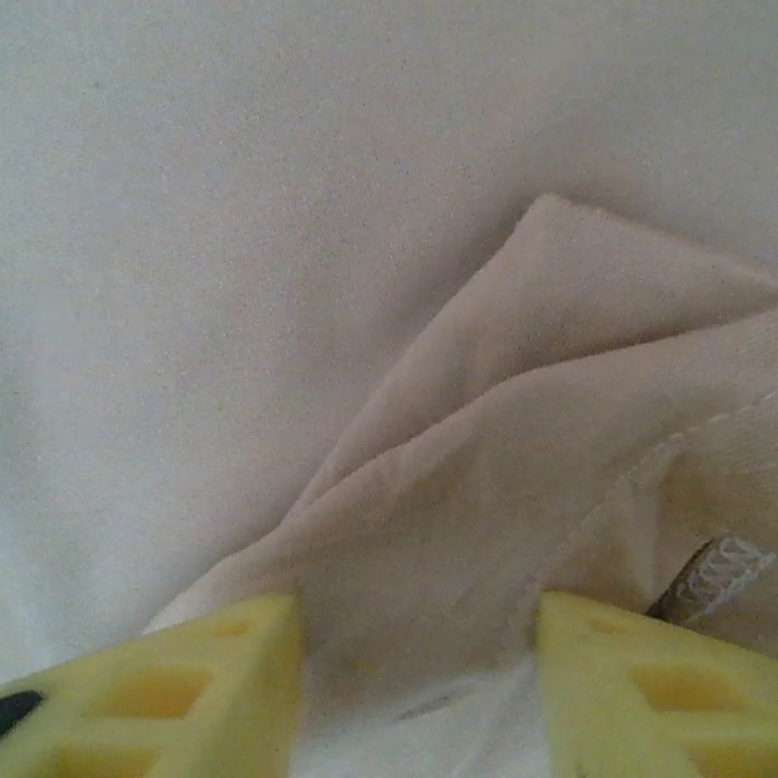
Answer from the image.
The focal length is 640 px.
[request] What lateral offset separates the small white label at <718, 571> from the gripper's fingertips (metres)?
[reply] 0.042 metres right.
